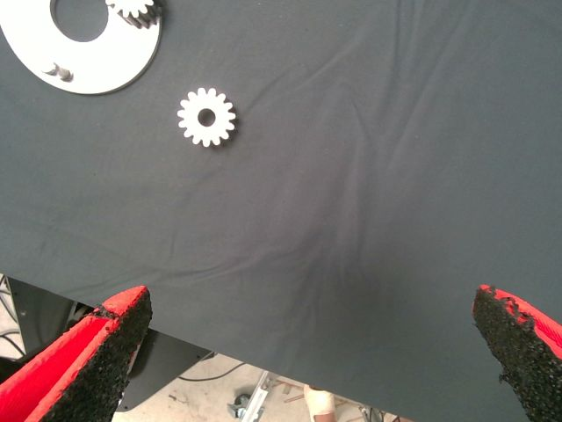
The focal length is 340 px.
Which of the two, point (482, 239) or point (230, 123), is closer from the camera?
point (230, 123)

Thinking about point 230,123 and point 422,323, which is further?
point 422,323

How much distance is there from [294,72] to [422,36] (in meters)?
0.13

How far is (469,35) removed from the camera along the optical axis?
0.34 meters

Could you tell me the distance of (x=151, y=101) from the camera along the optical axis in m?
0.32

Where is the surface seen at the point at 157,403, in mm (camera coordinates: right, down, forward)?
(-554, 848, 1437)

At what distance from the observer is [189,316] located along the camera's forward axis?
1.216ft

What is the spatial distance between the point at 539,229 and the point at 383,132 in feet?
0.72

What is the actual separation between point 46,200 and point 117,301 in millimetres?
320

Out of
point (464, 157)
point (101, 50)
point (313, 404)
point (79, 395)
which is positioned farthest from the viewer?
point (313, 404)

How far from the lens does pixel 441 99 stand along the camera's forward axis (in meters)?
0.35

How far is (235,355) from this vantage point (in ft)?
1.26

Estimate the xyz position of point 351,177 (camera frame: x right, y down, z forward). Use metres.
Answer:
(0.069, -0.031, 0.357)

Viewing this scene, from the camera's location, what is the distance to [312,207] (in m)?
0.36

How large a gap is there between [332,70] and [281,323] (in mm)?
275

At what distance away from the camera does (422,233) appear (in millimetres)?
375

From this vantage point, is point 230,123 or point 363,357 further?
point 363,357

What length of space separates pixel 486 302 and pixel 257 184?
0.28m

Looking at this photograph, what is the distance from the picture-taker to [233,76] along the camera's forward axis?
0.33 meters

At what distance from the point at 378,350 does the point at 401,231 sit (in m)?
0.14

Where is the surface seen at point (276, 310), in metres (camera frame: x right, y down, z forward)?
(-0.011, 0.116, 0.377)

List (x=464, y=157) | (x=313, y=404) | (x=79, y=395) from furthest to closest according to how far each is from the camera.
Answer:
(x=313, y=404), (x=464, y=157), (x=79, y=395)

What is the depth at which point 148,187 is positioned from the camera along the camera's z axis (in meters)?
0.34
